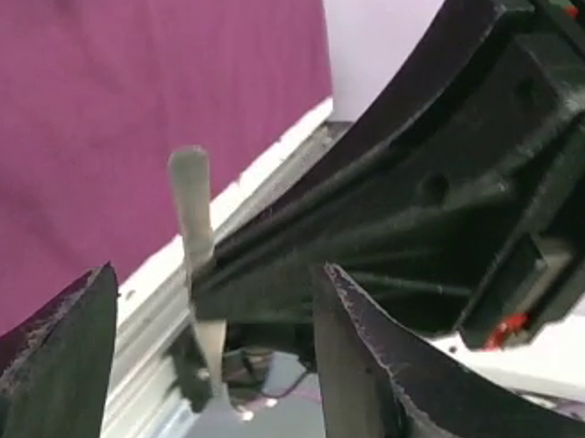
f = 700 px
Estimate depth: the spot at pixel (142, 315). Use cm. No need to be exact. Return JSON. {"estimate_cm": 49}
So how far is the spot at pixel (322, 435) from the spot at pixel (0, 369)? Use cm. No need to be exact. Return JSON. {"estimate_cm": 77}
Which one is closer up, the spot at pixel (31, 363) or the spot at pixel (322, 435)? Return JSON. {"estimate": "spot at pixel (31, 363)"}
